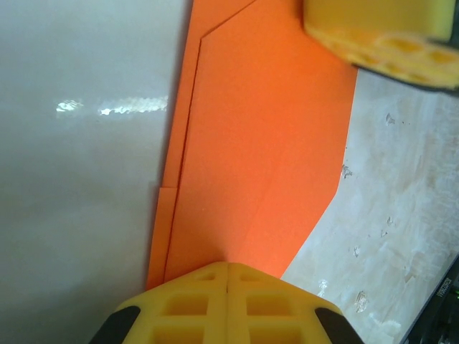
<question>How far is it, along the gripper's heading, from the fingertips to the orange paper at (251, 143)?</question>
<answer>1.8 centimeters</answer>
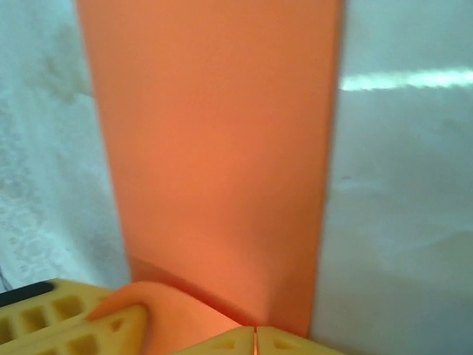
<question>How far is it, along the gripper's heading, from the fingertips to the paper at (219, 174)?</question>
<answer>1.7 centimeters</answer>
